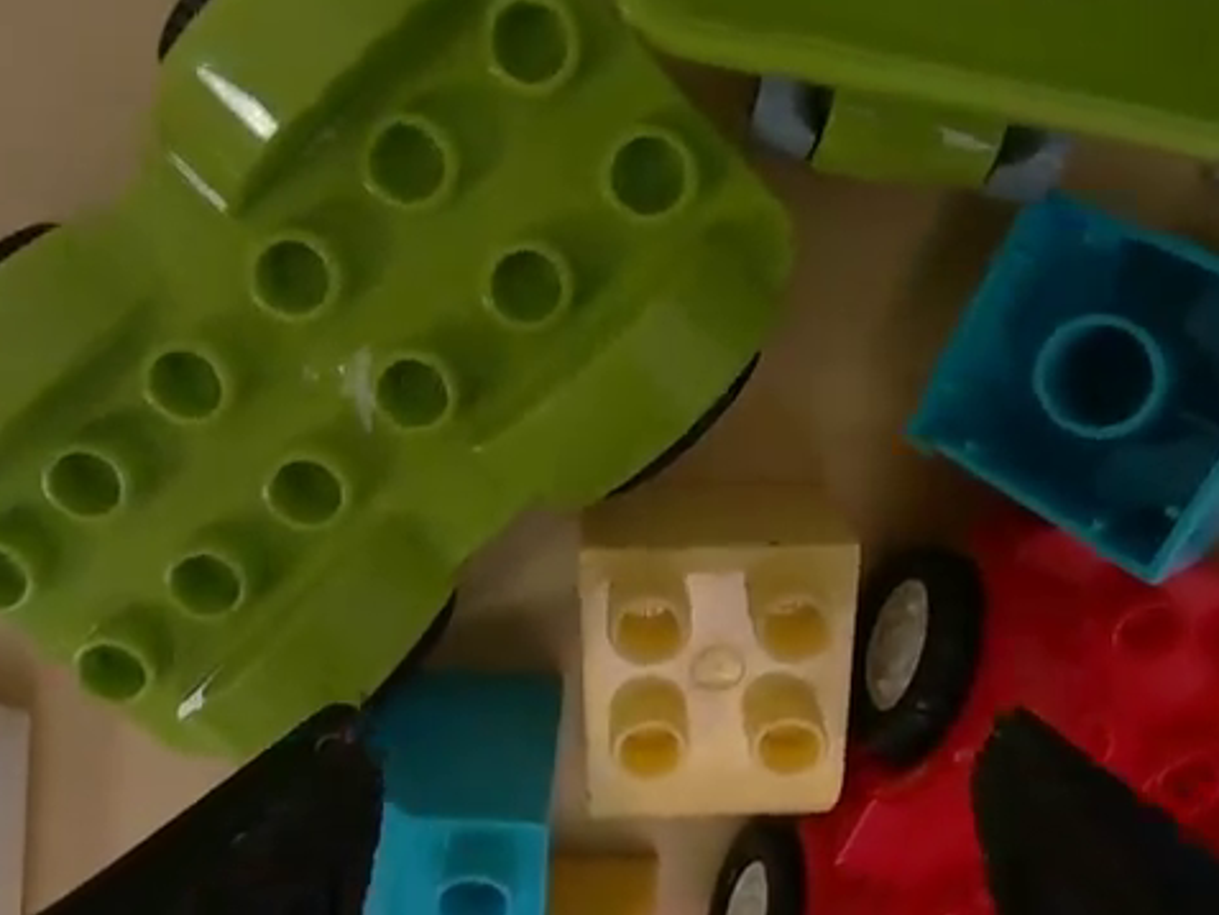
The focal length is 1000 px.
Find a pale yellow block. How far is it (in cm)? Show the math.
Location: (716, 591)
Opposite edges: (719, 489), (719, 814)
Size in pixels = 814 − 489 = 325 px
Physical size ≈ 4.1 cm
Depth = focal length × physical size / size in pixels = 1000 × 4.1 / 325 = 12.6 cm
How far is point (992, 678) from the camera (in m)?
0.114
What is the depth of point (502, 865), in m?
0.115
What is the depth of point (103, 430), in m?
0.105
